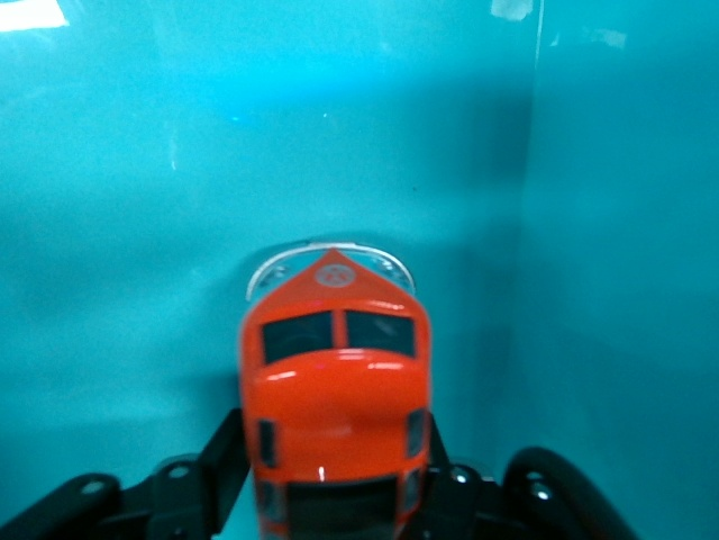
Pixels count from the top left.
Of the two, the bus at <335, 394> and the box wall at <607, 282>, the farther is the box wall.
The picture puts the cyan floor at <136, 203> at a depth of 123 millimetres.
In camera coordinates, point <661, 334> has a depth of 105 millimetres.
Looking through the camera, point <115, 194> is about 121 millimetres away.
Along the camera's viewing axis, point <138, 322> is 136 millimetres out.
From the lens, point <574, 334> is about 134 millimetres away.
